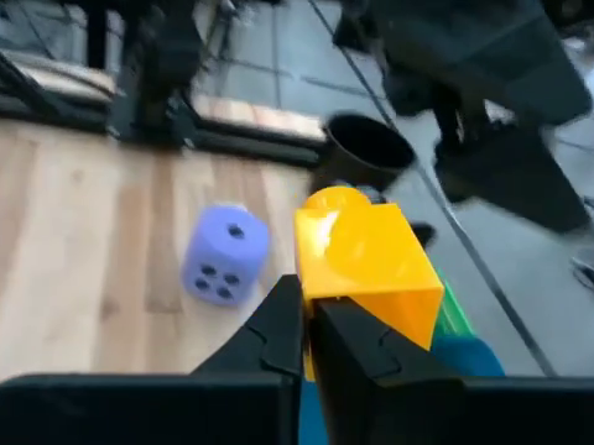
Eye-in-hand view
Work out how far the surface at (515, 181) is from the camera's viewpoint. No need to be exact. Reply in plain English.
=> The camera sees the surface at (515, 181) at a depth of 18 centimetres.
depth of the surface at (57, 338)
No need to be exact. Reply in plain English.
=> From the lens, the surface at (57, 338) is about 35 centimetres away.
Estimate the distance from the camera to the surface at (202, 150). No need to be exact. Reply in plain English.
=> The depth at the surface at (202, 150) is 62 centimetres.
